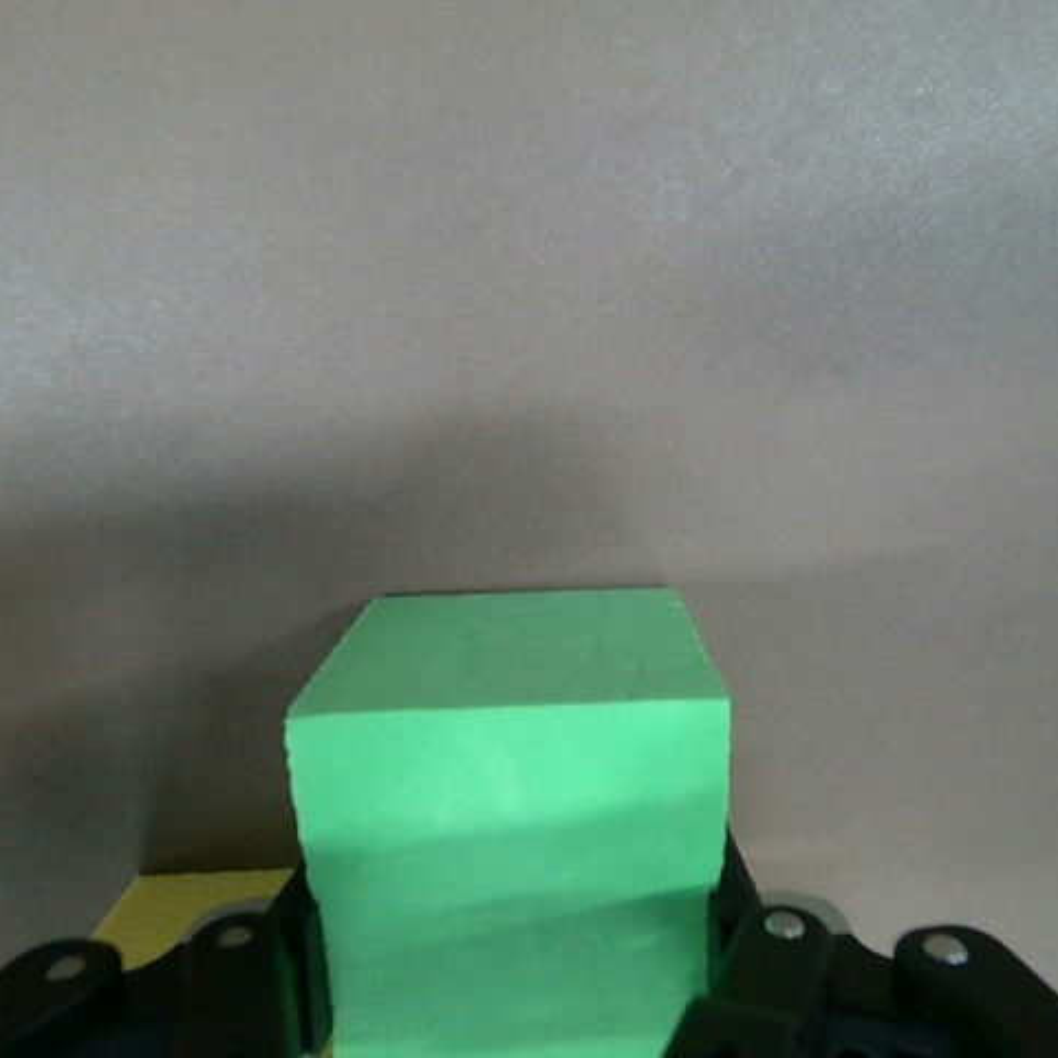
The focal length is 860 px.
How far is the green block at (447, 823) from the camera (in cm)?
11.9
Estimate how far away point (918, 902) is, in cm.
19.2
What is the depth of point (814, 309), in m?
0.161
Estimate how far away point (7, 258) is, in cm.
15.5
